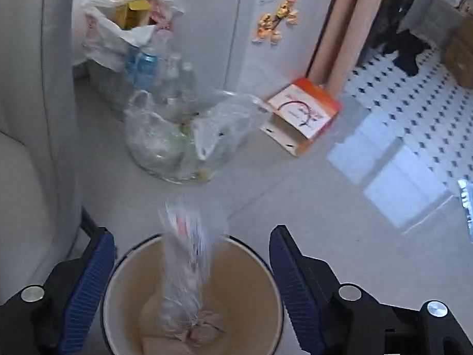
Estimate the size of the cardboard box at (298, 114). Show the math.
True size ≈ 21.1 cm
Edge pixels: (274, 95), (321, 133)
Apparent size = √((321 − 274)² + (133 − 95)²) = 60 px
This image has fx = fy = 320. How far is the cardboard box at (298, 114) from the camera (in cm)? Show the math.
Depth = focal length × true size ÷ apparent size = 320 × 21.1 ÷ 60 = 112.5 cm
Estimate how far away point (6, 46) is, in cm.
35.5
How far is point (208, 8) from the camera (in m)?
0.840
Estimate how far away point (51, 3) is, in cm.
21.8
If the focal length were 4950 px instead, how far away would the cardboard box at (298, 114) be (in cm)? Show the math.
Depth = focal length × true size ÷ apparent size = 4950 × 21.1 ÷ 60 = 1740.8 cm
